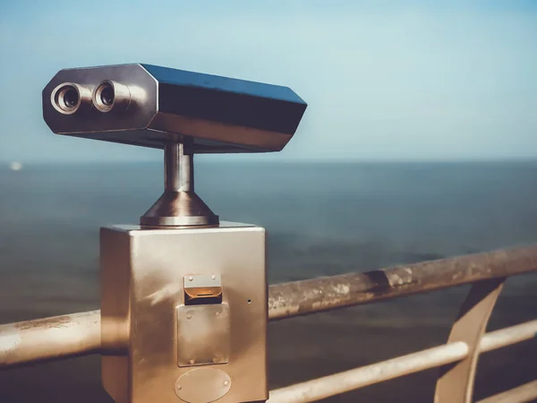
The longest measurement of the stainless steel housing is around 0.45m.
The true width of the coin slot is 0.07m.
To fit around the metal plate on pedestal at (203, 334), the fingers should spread 0.09m.
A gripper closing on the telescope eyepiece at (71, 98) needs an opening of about 0.06m.
